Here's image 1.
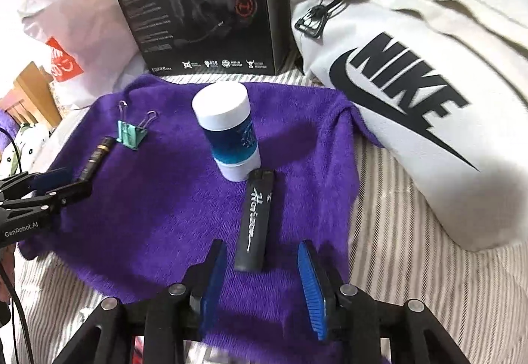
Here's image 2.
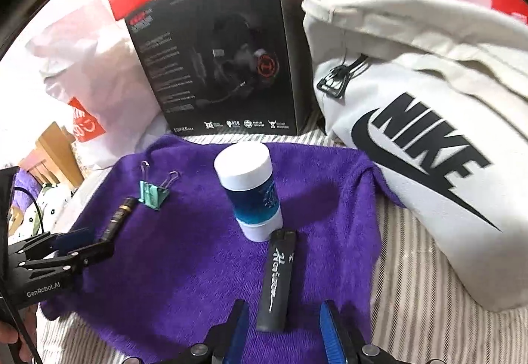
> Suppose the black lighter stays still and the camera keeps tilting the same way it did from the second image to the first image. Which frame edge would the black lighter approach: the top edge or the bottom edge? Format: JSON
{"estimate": "the top edge"}
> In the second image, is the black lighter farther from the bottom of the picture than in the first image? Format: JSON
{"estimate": "no"}
